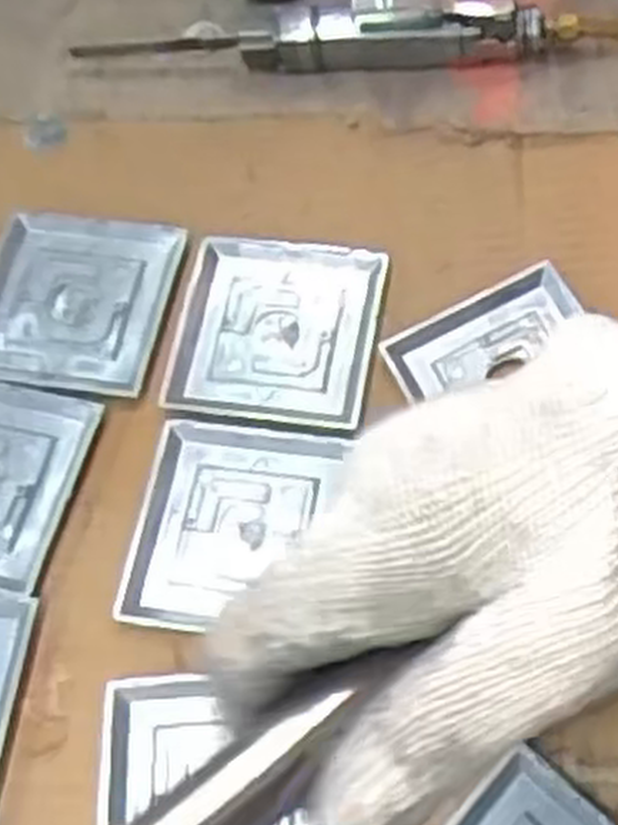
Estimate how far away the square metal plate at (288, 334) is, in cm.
51.1
